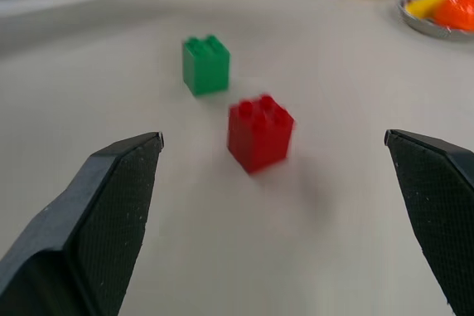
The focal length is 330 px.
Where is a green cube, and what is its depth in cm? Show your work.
Position in the image: (205, 56)
Opposite edges: (206, 38), (206, 93)
Size in pixels = 93 - 38 = 55 px
True size ~ 4.6 cm
Depth = focal length * true size / size in pixels = 330 * 4.6 / 55 = 27.6 cm
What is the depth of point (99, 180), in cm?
6.6
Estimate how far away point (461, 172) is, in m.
0.07
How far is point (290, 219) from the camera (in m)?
0.19
